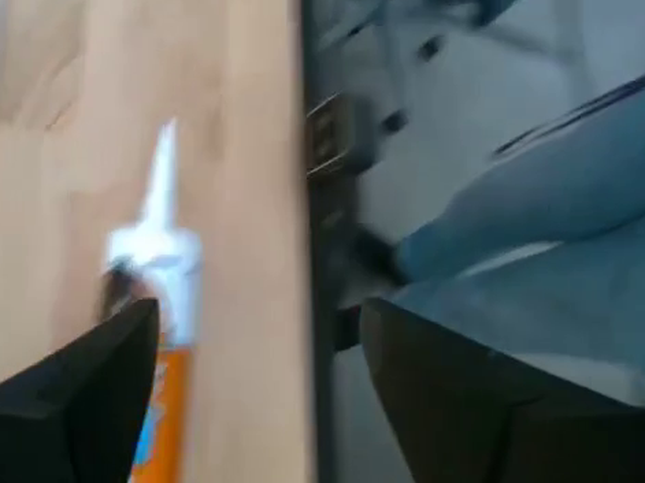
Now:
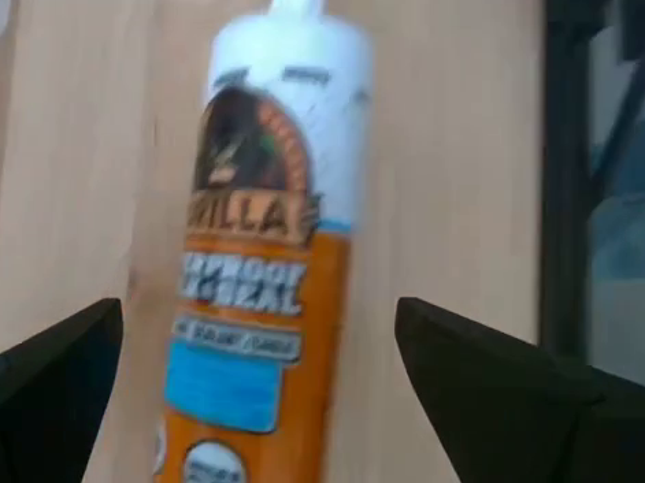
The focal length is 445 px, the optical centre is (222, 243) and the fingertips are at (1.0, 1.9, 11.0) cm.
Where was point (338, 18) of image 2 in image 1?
[184, 227]
